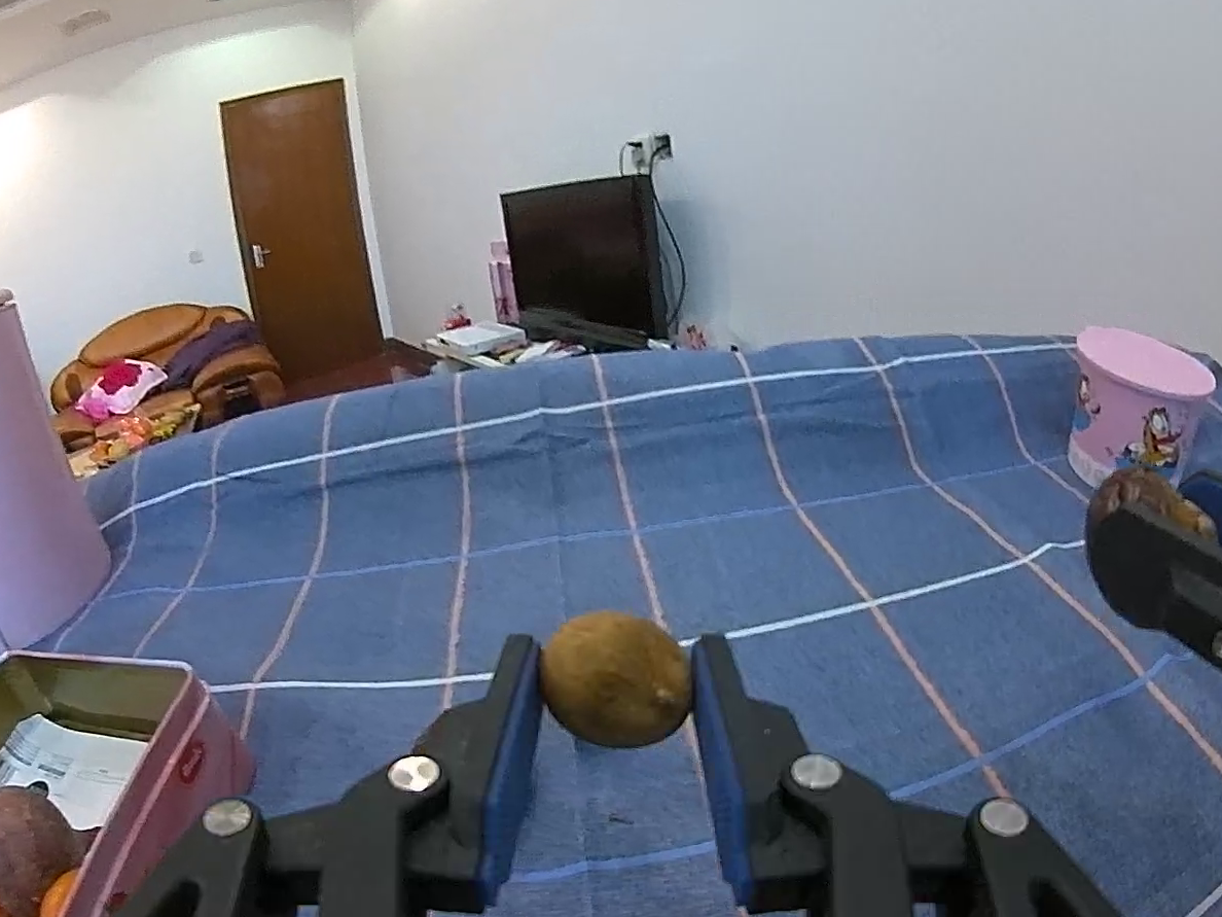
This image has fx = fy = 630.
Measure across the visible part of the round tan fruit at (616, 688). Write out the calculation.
True span ≈ 2.5 cm
Edges: (616, 612), (616, 746)
Apparent span = 746 - 612 = 134 px
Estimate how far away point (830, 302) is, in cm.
128.3
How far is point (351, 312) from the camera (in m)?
3.941
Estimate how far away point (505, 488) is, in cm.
35.1
